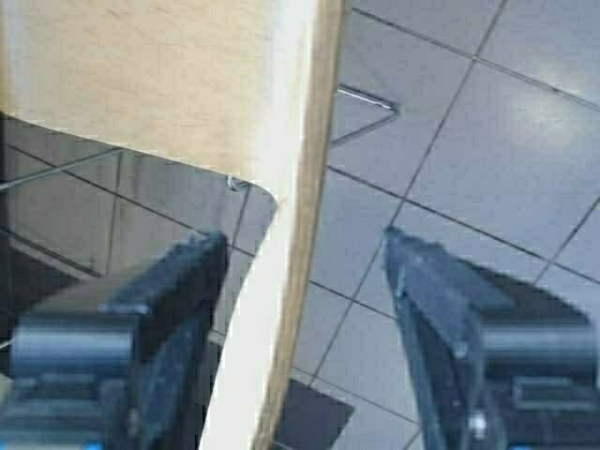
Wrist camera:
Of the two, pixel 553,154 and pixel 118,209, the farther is pixel 118,209.
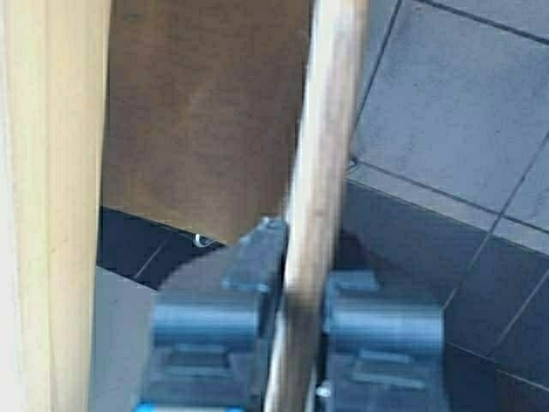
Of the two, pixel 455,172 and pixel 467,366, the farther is pixel 467,366.
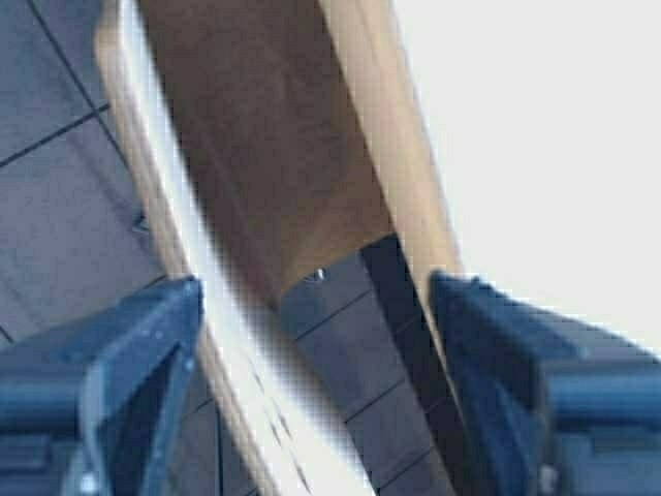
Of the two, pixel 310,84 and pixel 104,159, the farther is pixel 104,159.
